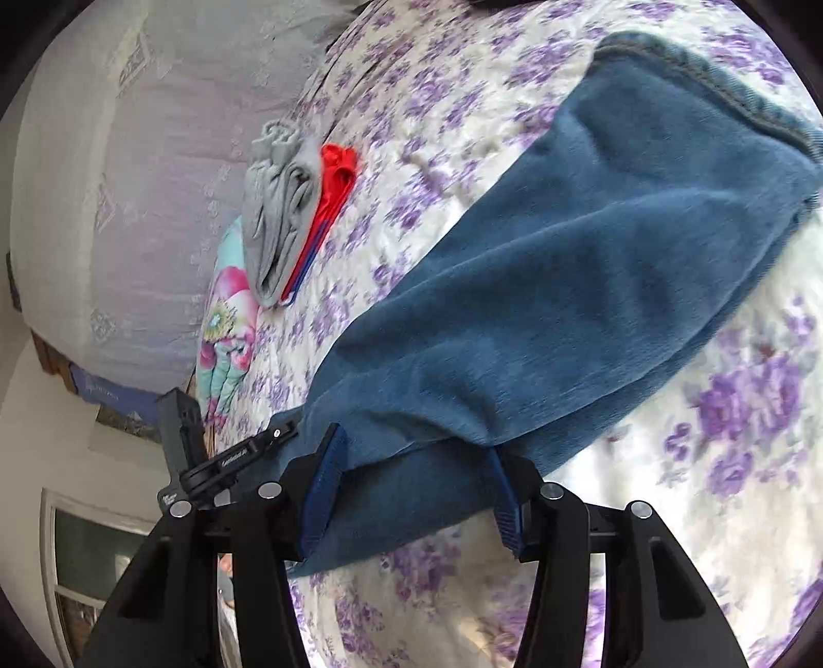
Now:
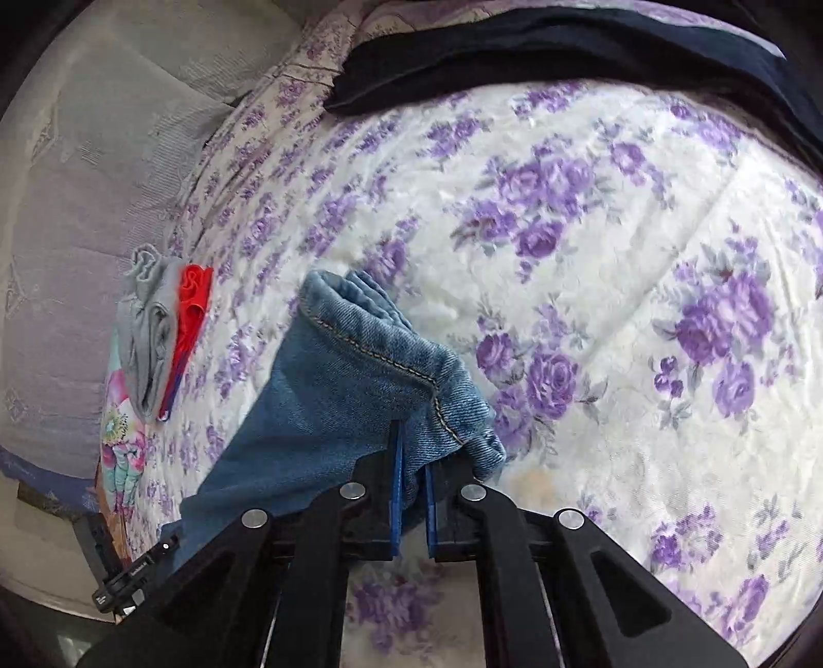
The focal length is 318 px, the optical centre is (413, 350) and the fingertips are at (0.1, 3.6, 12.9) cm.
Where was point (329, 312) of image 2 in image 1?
[652, 41]
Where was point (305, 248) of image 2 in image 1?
[515, 82]
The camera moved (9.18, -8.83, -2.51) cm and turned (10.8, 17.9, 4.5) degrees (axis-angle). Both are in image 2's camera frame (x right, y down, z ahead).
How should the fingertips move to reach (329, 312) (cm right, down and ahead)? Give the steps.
Same point in image 1: (652, 41)
Lens distortion: too large to triangulate
Estimated depth ≈ 11.6 cm
Right of the camera = (x - centre x) × depth / focal length = (329 - 413) × 11.6 / 318 = -3.1 cm
Down from the camera = (y - centre y) × depth / focal length = (312 - 350) × 11.6 / 318 = -1.4 cm
Offset = (right, down, depth) - fingertips = (-3.1, -1.4, 11.6) - (0.1, 3.6, 12.9) = (-3.2, -5.0, -1.3) cm
Would the fingertips close on that exact spot? no
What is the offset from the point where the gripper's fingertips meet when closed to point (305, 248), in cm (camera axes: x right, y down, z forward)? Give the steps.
Same point in image 1: (515, 82)
Lens distortion: too large to triangulate
Estimated depth ≈ 23.7 cm
Right of the camera ≈ -8.8 cm
Down from the camera ≈ -8.3 cm
Offset = (right, down, depth) - fingertips = (-8.8, -8.3, 23.7) - (0.1, 3.6, 12.9) = (-8.9, -11.9, 10.8) cm
Would the fingertips close on that exact spot? no
